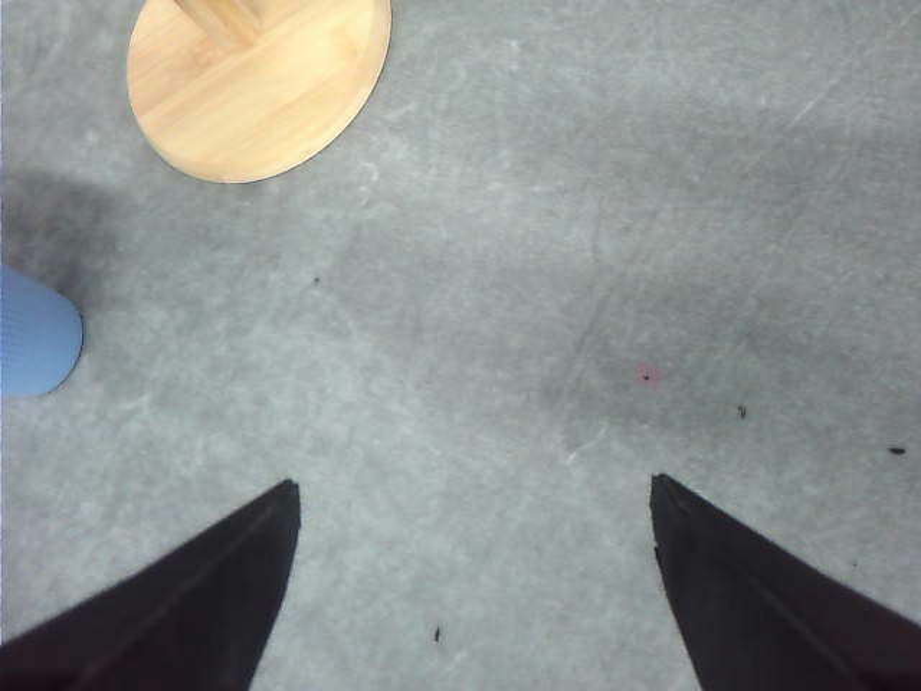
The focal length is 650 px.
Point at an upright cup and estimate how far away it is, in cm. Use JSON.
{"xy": [32, 353], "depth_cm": 31.0}
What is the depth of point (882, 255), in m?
0.248
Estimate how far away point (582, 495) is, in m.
0.259
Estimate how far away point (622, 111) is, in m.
0.286
